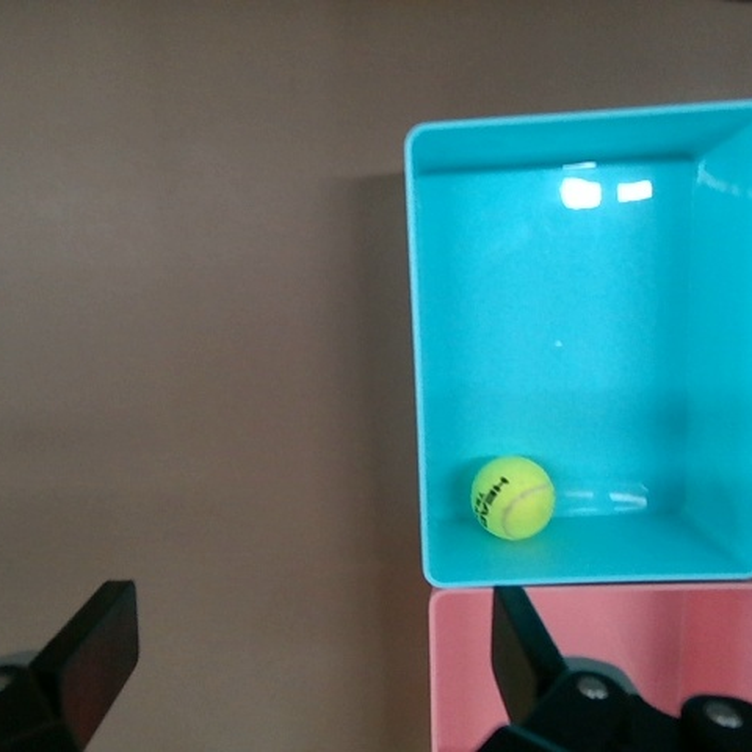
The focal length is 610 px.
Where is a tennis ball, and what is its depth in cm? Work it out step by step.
Pixel: (511, 498)
Opposite edges: (470, 498), (555, 498)
Apparent size = 555 - 470 = 85 px
True size ≈ 6.7 cm
Distance from the camera = focal length × true size / apparent size = 610 × 6.7 / 85 = 48.1 cm
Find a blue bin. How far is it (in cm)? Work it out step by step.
Pixel: (748, 314)
Opposite edges: (596, 114), (607, 582)
Apparent size = √((607 - 596)² + (582 - 114)²) = 468 px
True size ≈ 31.4 cm
Distance from the camera = focal length × true size / apparent size = 610 × 31.4 / 468 = 40.9 cm
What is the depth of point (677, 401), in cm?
50.6
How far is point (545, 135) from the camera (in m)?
0.410
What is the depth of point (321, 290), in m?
0.507
